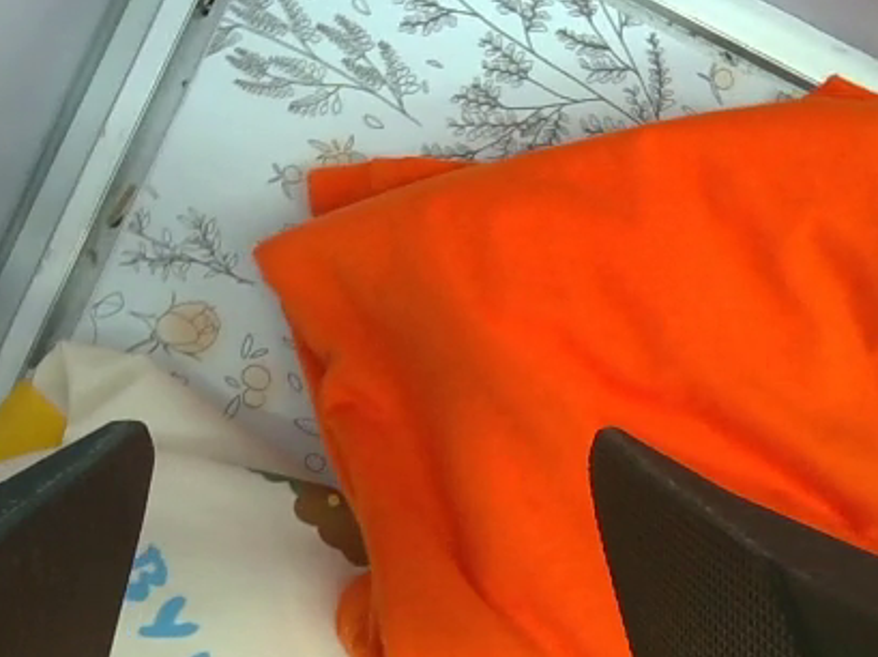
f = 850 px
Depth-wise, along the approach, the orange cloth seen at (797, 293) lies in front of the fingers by 0.081 meters.
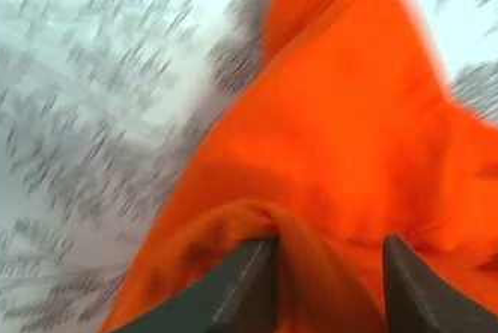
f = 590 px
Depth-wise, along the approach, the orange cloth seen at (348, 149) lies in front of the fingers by 0.050 meters.
